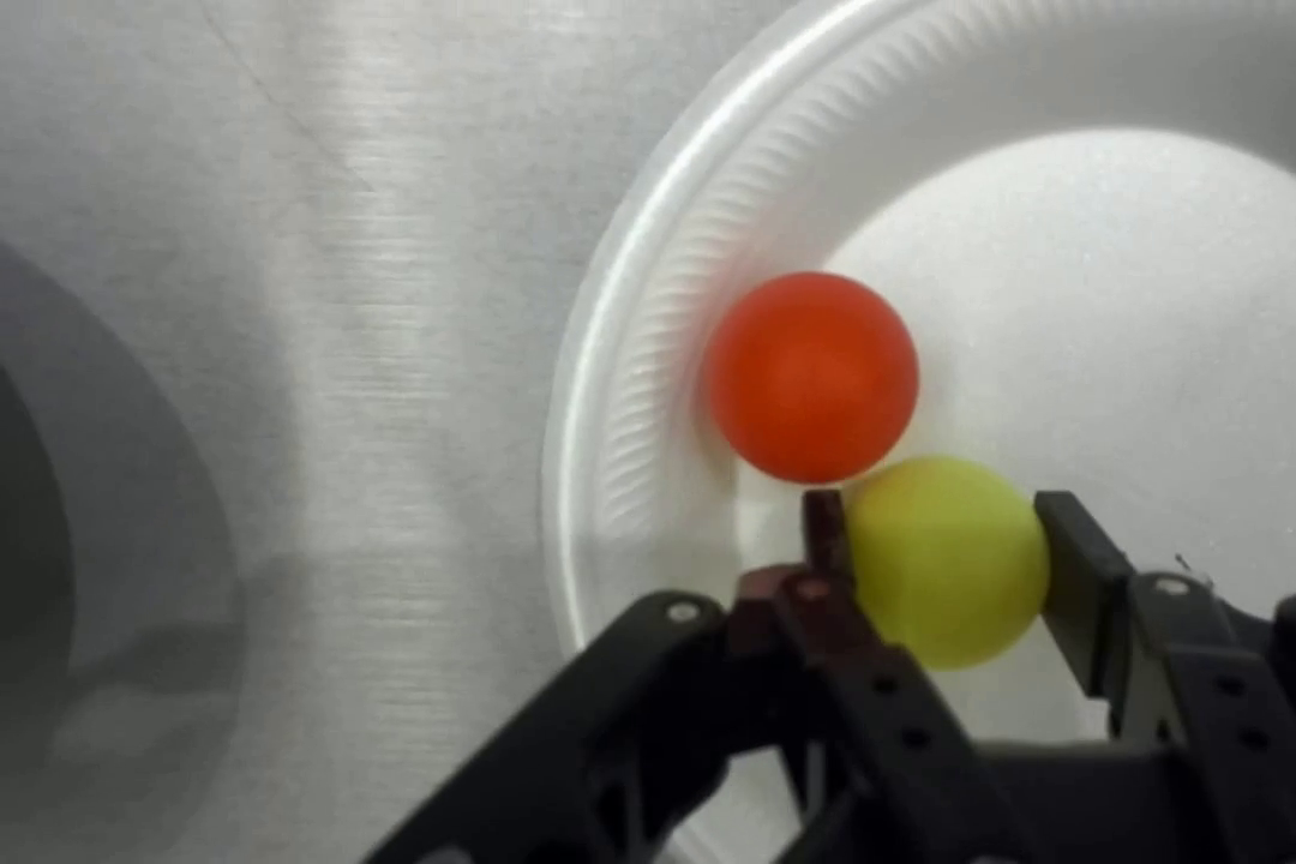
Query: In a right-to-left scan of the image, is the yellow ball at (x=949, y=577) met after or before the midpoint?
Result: before
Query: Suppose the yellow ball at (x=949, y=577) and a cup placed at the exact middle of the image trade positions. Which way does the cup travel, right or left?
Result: right
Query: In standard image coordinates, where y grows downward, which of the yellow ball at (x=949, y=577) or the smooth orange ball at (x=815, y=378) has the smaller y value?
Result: the smooth orange ball
